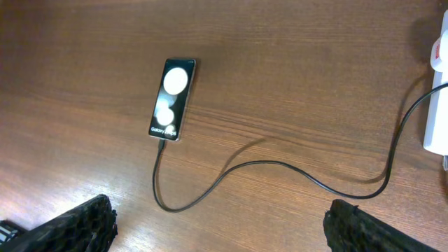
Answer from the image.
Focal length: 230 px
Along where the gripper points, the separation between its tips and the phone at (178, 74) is 387 millimetres.
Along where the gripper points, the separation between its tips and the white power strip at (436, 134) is 186 millimetres.
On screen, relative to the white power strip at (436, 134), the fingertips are lower.
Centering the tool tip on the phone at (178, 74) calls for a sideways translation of 91 millimetres to the left.
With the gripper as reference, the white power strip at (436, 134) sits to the right.
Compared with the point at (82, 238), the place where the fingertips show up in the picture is higher.
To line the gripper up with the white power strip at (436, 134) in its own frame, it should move 271 millimetres to the right and 58 millimetres down.
